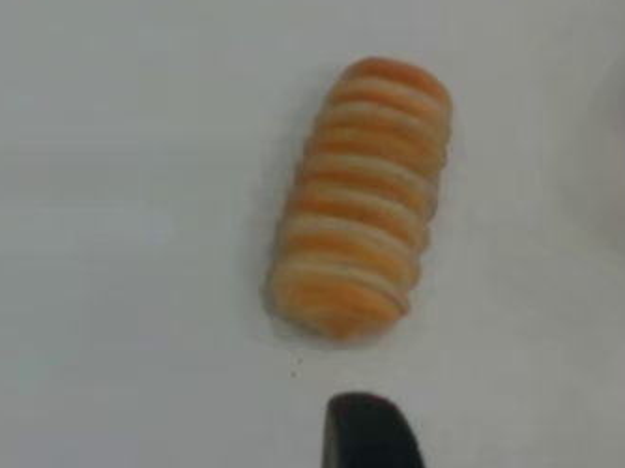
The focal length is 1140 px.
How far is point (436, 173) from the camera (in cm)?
53.5
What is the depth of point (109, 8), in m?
0.609
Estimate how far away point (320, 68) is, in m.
0.595
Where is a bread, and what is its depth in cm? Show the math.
Position in the image: (352, 242)
Edges: (297, 181), (430, 216)
Apparent span = sqrt((430 - 297)^2 + (216 - 181)^2) = 138 px
Physical span ≈ 6.2 cm
Depth = focal length * physical span / apparent span = 1140 * 6.2 / 138 = 51.2 cm
